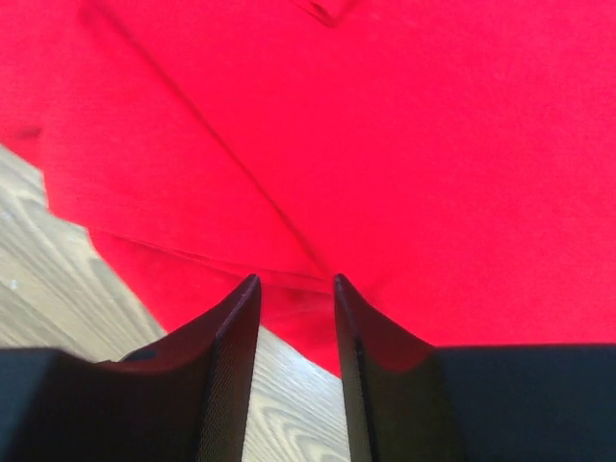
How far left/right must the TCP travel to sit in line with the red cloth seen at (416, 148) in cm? right 5.9cm
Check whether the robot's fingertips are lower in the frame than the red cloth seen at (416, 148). yes
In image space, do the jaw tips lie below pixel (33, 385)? no
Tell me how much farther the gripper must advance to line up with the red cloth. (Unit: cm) 7.2cm
